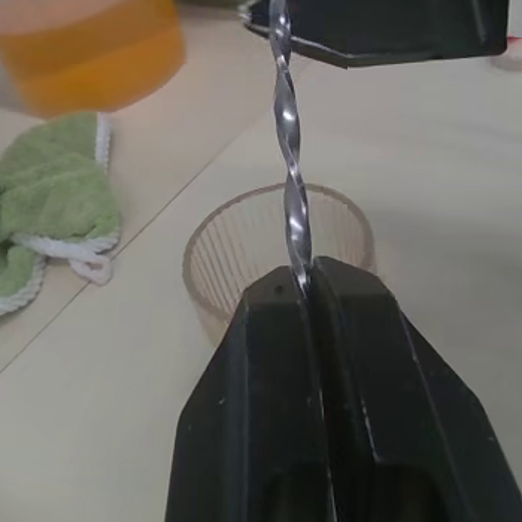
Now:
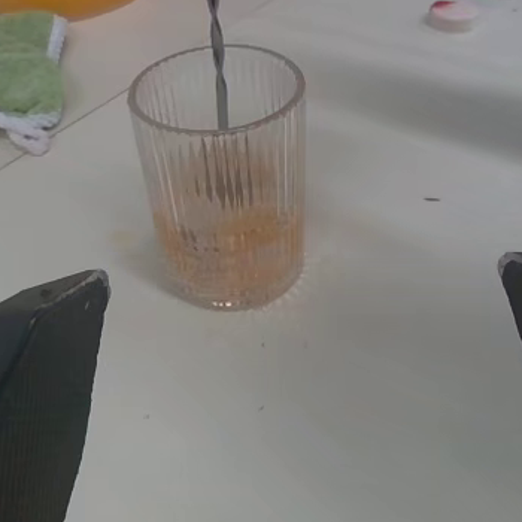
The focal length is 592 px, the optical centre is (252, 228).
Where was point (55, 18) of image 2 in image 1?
[99, 116]
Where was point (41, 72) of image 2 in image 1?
[93, 189]
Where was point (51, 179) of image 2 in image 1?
[120, 313]
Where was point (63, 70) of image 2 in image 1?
[114, 173]
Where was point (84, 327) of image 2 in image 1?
on the gripper
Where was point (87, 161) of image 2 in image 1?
[153, 287]
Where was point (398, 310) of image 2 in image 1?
out of view
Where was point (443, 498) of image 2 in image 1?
out of view
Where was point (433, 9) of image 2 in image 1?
hidden
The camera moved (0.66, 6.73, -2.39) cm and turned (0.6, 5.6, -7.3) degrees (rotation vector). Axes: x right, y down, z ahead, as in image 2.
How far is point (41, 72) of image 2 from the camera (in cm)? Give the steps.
Same point in image 1: (93, 189)
Lens distortion: small
Without the rotation = (93, 189) rotated by (-0.6, -5.6, 7.3) degrees = (36, 170)
Disparity in y = 170 − 72 = 98 px
Pixels from centre = 170 − 228 = -58 px
Depth = (focal length × move down − pixels from centre × move ahead) / disparity = (592 × 6.73 − (-58) × (-2.39)) / 98 = (3984.16 − 138.62) / 98 = 3845.54 / 98 = 39.2 cm
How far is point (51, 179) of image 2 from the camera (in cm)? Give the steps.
Same point in image 1: (120, 313)
Lens distortion: small
Without the rotation = (120, 313) rotated by (-0.6, -5.6, 7.3) degrees = (47, 300)
Disparity in y = 300 − 179 = 121 px
Pixels from centre = 300 − 228 = 72 px
Depth = (focal length × move down − pixels from centre × move ahead) / disparity = (592 × 6.73 − 72 × (-2.39)) / 121 = (3984.16 − (-172.08)) / 121 = 4156.24 / 121 = 34.3 cm
